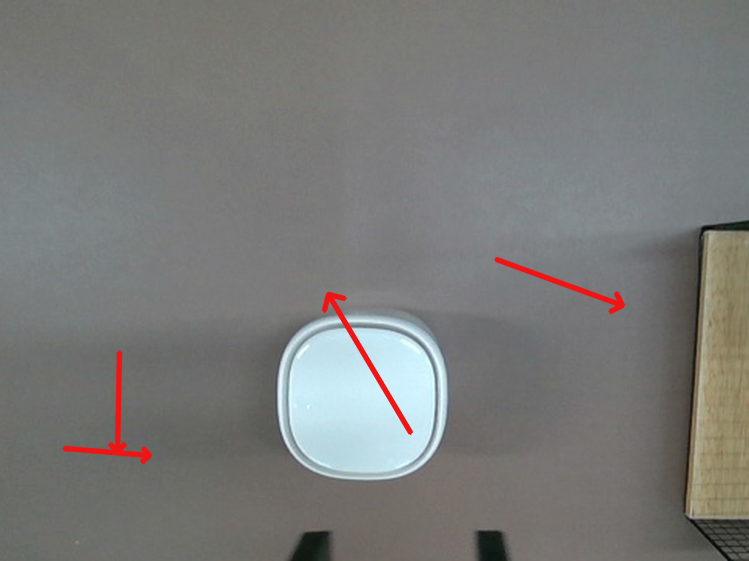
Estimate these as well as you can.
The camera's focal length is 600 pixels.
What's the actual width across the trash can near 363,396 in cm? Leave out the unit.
13.2
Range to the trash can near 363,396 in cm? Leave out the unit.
45.9
